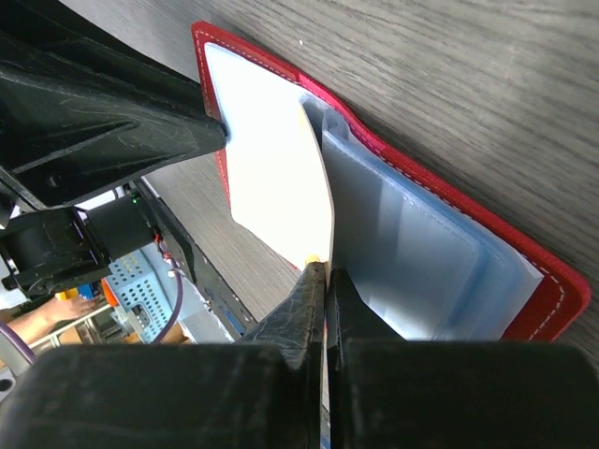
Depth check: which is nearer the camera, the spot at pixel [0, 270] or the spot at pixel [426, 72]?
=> spot at pixel [426, 72]
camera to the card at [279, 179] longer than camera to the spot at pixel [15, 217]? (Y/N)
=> N
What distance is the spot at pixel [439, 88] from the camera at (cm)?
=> 8.9
